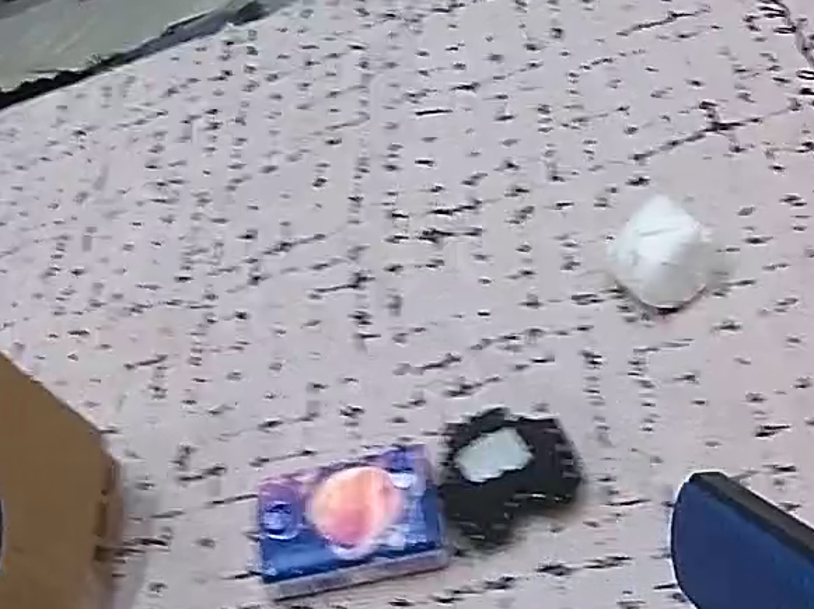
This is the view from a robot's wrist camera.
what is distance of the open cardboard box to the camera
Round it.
40 centimeters.
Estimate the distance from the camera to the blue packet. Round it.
40 centimeters.
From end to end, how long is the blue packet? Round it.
7 centimeters.
